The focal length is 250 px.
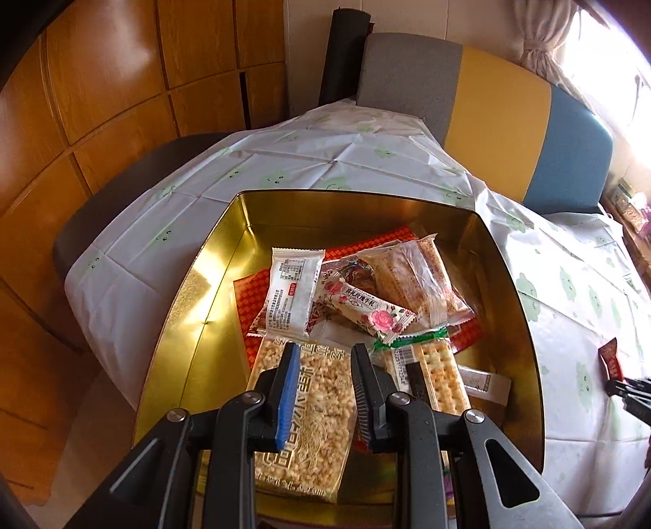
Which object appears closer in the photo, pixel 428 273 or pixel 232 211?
pixel 428 273

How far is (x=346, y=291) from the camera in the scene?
7.66 inches

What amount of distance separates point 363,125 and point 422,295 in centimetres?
54.9

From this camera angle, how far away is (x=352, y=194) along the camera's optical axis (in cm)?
24.8

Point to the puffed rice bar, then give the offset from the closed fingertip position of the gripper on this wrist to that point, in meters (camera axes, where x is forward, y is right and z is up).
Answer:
(309, 411), offset (0.009, -0.009, -0.043)

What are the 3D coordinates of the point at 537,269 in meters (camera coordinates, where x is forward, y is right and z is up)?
(0.253, 0.297, 0.020)

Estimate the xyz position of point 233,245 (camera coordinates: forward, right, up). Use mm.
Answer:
(260, -98, 42)

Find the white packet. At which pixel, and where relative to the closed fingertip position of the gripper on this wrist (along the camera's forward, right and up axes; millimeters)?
[291,294], offset (75, -26, 26)

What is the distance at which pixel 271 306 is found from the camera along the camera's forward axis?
199 millimetres

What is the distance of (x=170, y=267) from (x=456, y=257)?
33.7cm

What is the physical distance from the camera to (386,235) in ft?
0.850

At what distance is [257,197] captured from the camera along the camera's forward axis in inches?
10.08

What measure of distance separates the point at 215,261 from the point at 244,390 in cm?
12.3

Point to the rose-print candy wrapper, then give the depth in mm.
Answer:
(366,307), 180 mm

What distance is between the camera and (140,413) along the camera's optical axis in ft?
0.373

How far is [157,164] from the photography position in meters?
0.475

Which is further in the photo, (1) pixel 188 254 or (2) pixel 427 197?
(2) pixel 427 197

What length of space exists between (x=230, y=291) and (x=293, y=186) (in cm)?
19.6

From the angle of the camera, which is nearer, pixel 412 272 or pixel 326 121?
pixel 412 272

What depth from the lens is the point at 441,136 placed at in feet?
2.376
